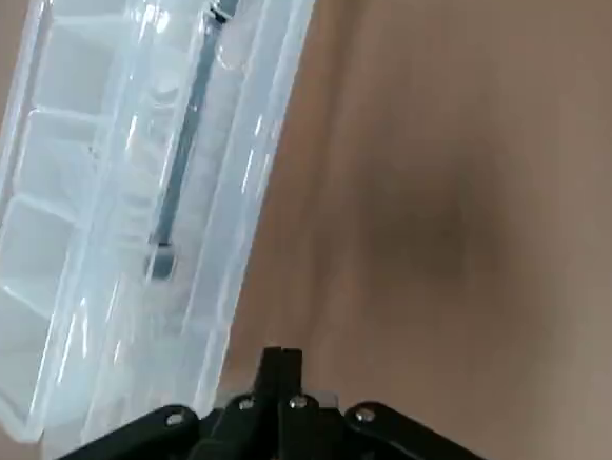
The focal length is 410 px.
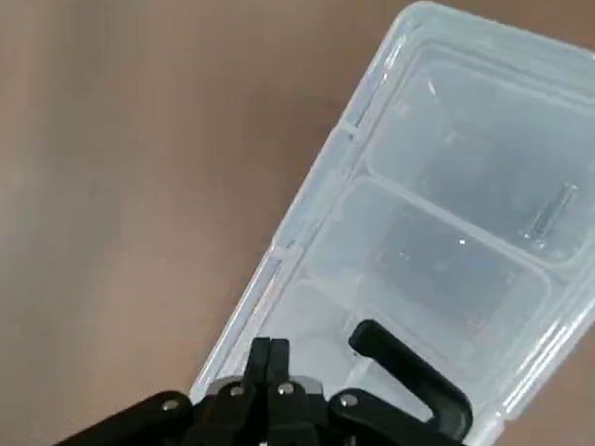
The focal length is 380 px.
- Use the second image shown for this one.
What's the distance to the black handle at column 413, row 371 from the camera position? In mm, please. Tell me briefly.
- Close to 161 mm.
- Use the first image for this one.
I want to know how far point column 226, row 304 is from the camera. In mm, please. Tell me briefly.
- The depth is 212 mm.
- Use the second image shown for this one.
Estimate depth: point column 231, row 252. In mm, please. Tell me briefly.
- Maybe 319 mm.
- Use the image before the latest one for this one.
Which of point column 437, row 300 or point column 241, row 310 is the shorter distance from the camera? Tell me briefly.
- point column 437, row 300
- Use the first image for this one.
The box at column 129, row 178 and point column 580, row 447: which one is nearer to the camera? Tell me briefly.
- Point column 580, row 447 sits closer.
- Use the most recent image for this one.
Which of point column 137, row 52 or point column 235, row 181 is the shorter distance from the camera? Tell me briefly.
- The closer one is point column 235, row 181.
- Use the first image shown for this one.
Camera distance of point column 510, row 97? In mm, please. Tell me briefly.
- Point column 510, row 97 sits about 190 mm away.
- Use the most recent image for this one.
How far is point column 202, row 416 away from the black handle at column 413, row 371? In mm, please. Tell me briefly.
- Best guess: 97 mm.
